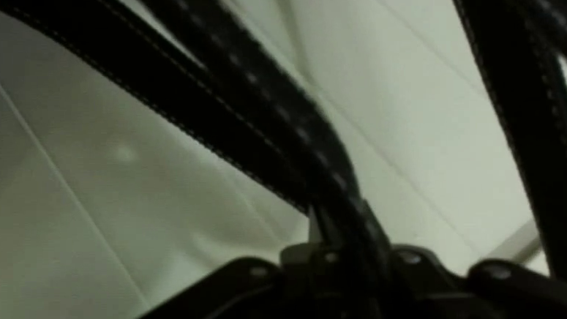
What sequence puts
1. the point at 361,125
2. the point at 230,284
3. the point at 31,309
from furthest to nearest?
the point at 361,125, the point at 31,309, the point at 230,284

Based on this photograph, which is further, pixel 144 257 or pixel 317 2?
pixel 317 2

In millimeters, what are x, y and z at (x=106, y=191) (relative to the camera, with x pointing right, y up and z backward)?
(-111, -20, -327)

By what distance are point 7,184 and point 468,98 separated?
0.304 m

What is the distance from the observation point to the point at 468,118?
36.3cm

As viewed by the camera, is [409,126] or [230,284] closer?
[230,284]

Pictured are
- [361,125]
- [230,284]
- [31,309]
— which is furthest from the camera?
[361,125]

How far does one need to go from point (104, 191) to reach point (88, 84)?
3.15 inches

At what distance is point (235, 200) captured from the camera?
0.329m

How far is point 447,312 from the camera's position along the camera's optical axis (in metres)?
0.100

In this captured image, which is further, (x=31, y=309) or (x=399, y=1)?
(x=399, y=1)

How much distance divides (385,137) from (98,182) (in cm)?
18.6

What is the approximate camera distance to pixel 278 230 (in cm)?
32.2

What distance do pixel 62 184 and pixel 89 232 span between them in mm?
37

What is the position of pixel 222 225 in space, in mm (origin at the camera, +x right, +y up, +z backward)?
(-37, -40, -322)

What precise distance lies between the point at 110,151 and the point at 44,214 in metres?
0.056

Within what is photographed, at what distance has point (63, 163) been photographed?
332 millimetres

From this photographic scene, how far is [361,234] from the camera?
0.119 meters

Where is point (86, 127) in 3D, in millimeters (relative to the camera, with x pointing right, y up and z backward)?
(-129, 21, -343)

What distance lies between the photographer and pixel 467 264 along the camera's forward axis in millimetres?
327

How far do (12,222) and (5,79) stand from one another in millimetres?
104

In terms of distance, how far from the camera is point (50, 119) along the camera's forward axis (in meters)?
0.344

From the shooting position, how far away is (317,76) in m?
0.370
